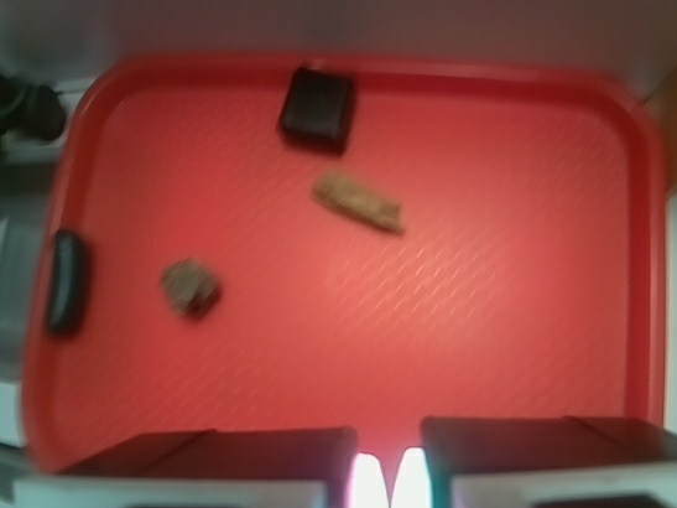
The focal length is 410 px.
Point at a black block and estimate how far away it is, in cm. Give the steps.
Position in the image: (318, 110)
Opposite edges: (309, 146), (326, 72)
Size in the image = sqrt((326 - 309)**2 + (146 - 72)**2) = 76 px
Physical size ~ 5.1 cm
Depth = focal length * physical size / size in the image = 410 * 5.1 / 76 = 27.5 cm
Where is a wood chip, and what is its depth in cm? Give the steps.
Position in the image: (357, 205)
Opposite edges: (315, 181), (402, 224)
Size in the image = sqrt((402 - 315)**2 + (224 - 181)**2) = 97 px
Physical size ~ 6.6 cm
Depth = focal length * physical size / size in the image = 410 * 6.6 / 97 = 27.9 cm
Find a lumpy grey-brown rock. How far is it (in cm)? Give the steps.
Position in the image: (189, 285)
Opposite edges: (168, 267), (209, 308)
Size in the image = sqrt((209 - 168)**2 + (308 - 267)**2) = 58 px
Physical size ~ 3.7 cm
Depth = focal length * physical size / size in the image = 410 * 3.7 / 58 = 26.2 cm
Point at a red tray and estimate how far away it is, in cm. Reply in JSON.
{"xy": [520, 311], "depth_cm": 26.1}
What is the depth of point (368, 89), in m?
0.283
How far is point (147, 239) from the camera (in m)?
0.279
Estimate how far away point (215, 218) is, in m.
0.279
